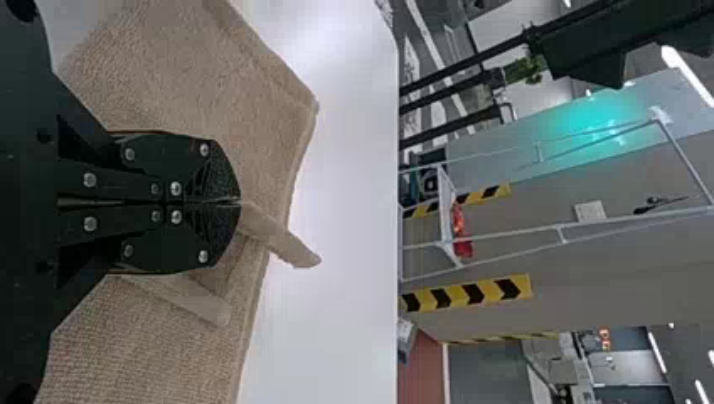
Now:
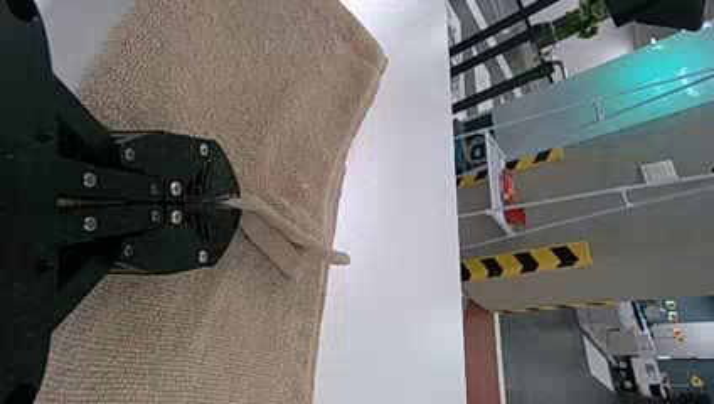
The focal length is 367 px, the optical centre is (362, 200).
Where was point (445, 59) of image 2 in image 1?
[394, 98]
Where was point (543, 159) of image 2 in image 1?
[490, 194]
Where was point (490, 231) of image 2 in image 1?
[440, 262]
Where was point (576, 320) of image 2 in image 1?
[521, 351]
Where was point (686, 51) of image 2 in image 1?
[614, 105]
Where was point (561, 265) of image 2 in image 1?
[505, 297]
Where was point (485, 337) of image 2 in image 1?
[433, 368]
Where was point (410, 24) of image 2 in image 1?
[360, 67]
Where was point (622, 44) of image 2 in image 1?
[564, 93]
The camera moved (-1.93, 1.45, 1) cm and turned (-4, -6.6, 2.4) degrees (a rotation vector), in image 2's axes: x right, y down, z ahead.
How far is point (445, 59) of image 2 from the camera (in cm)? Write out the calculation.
Match in image 1: (394, 98)
Lens distortion: small
With the camera's turn undone = (394, 98) rotated by (4, 6.6, -2.4) degrees = (433, 66)
Parallax in x = 433 − 445 = -12 px
Pixels from centre = 433 − 362 = 71 px
Depth = (focal length × move right − pixels from centre × move ahead) ÷ parallax = (367 × (-1.93) − 71 × 1) ÷ (-12) = (-708.31 − 71) ÷ (-12) = -779.31 ÷ (-12) = 64.9 cm
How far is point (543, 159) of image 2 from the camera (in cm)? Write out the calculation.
Match in image 1: (490, 194)
Lens distortion: small
With the camera's turn undone = (490, 194) rotated by (4, 6.6, -2.4) degrees = (539, 161)
Parallax in x = 539 − 543 = -4 px, too small to triangulate
Estimated depth ≈ 219.1 cm
